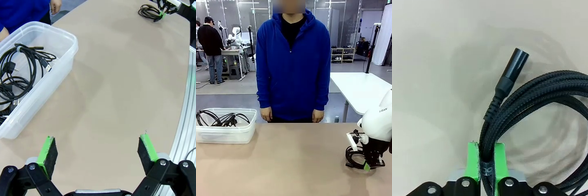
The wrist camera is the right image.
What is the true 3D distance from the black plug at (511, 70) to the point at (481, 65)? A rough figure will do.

About 4 cm, straight-line.

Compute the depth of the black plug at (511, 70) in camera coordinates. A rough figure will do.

14 cm or so.

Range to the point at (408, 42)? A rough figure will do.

About 15 cm.

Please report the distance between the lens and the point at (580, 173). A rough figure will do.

It's 17 cm away.

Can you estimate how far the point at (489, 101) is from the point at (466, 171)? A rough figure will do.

Best guess: 7 cm.

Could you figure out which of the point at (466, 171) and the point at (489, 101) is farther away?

Probably the point at (489, 101).

